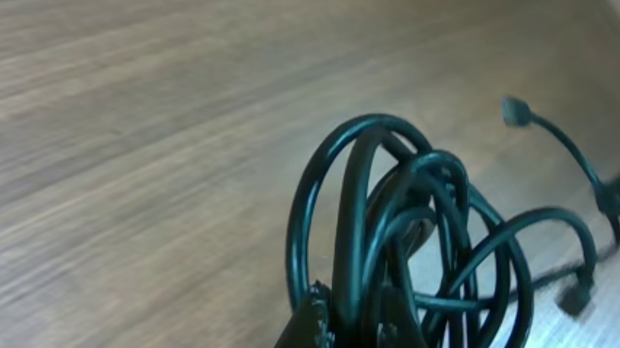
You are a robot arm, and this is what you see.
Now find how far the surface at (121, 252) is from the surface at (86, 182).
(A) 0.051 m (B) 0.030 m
A
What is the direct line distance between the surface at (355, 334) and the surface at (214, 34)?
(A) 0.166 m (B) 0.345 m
B
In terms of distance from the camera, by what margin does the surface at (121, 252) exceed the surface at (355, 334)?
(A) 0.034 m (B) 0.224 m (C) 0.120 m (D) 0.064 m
B
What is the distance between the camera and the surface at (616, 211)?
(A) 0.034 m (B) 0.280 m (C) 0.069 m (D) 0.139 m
B
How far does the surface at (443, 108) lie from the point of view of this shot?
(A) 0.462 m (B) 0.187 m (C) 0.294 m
A
